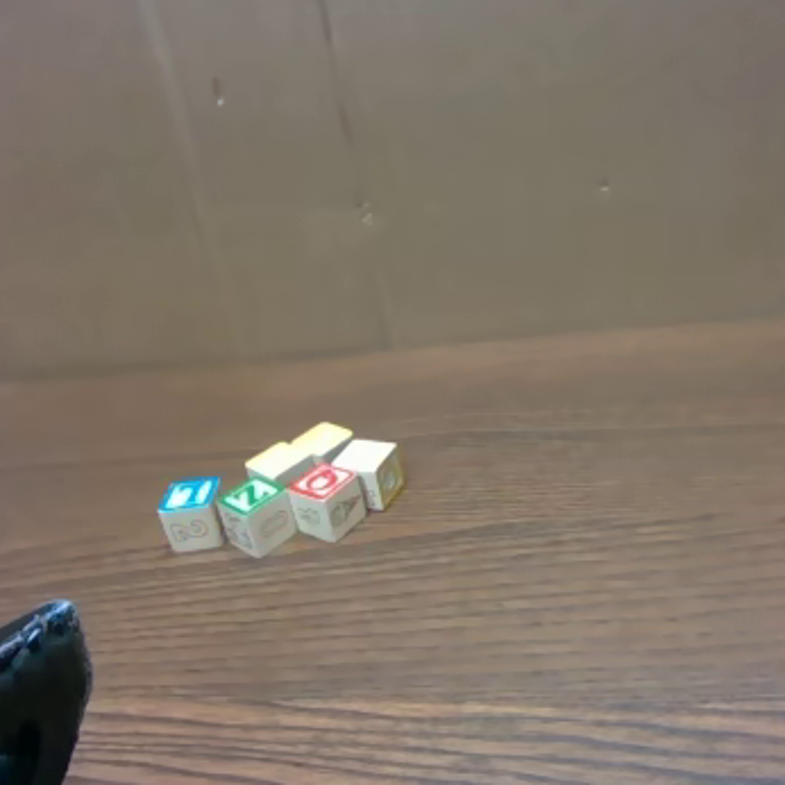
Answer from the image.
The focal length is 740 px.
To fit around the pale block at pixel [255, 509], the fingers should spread 41 mm.
